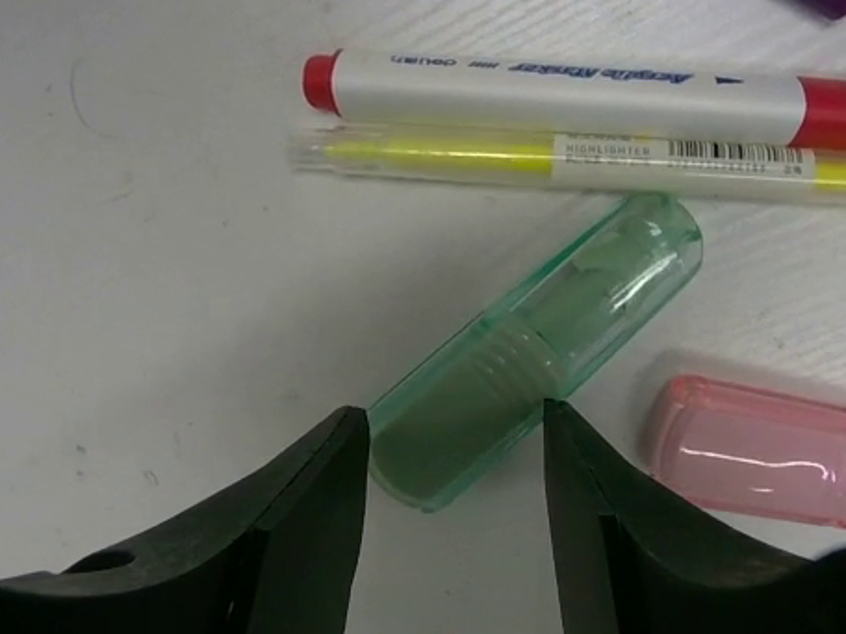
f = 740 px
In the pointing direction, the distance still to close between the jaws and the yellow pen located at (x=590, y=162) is 3.8 centimeters.
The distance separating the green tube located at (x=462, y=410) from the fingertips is 0.4 centimeters.
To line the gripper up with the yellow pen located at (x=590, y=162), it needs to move 2.7 centimeters right.
